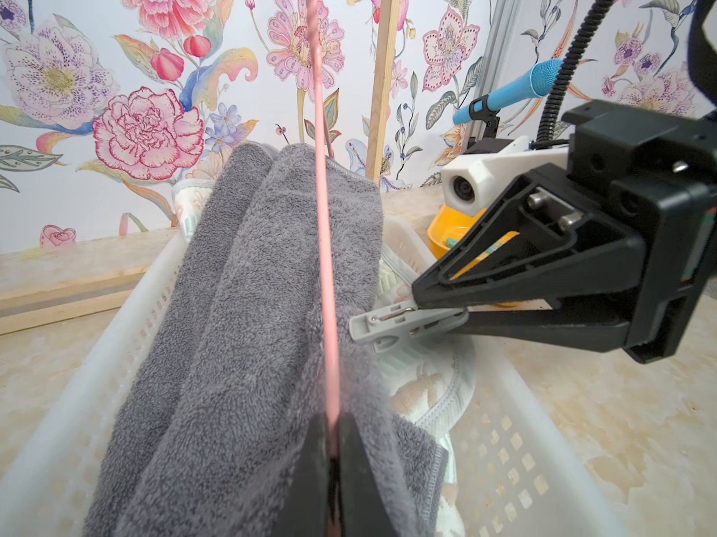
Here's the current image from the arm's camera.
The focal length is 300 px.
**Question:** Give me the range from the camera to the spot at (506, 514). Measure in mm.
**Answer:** 180 millimeters

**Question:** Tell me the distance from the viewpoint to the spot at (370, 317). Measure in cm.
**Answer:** 16.6 centimeters

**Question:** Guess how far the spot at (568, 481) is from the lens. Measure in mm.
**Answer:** 155 millimeters

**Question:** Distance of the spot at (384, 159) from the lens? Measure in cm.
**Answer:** 73.1 centimeters

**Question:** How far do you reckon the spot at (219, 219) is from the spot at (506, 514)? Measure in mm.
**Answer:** 273 millimeters

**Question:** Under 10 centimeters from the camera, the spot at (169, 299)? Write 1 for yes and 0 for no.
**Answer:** 0

